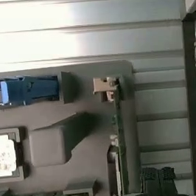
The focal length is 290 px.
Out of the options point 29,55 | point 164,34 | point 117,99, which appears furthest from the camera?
point 29,55

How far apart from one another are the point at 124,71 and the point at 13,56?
0.471 feet

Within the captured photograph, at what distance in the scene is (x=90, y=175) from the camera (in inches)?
14.72

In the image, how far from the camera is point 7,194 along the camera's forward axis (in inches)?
15.27

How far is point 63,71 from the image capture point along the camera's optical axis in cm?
34.8

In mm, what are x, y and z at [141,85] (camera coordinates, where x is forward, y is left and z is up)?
(370, -56, 16)

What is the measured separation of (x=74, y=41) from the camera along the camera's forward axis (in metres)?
0.38

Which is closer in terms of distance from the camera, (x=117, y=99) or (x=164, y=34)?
(x=117, y=99)

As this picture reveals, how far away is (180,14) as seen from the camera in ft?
1.16

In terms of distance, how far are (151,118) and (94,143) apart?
78 mm

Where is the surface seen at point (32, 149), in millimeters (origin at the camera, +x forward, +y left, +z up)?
(241, 50, -40)

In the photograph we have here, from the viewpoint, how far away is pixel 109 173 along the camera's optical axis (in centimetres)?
29.9

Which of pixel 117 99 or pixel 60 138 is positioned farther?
pixel 117 99

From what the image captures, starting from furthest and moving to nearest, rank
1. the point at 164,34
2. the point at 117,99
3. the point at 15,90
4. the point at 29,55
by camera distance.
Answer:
the point at 29,55 → the point at 164,34 → the point at 117,99 → the point at 15,90

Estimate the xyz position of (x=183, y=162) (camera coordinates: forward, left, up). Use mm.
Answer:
(366, -110, -83)

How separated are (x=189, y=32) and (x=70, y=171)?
228 millimetres

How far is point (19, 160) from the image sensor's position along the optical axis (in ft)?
1.25

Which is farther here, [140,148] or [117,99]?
[140,148]

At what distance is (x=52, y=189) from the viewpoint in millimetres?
382

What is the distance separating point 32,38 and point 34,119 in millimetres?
104

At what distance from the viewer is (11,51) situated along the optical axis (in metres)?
0.39

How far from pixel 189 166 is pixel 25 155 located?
0.681 ft

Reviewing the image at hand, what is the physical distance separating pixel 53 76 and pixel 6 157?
0.12 metres
